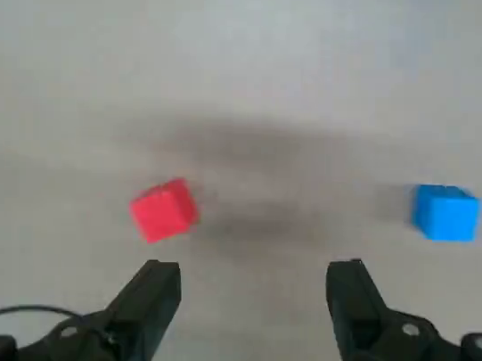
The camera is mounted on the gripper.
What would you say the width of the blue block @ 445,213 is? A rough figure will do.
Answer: I'd put it at 5 cm.
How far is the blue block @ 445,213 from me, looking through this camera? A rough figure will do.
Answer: It's 26 cm away.
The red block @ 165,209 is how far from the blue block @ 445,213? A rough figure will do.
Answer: Estimated: 21 cm.
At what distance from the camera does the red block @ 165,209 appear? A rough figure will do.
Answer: About 26 cm.
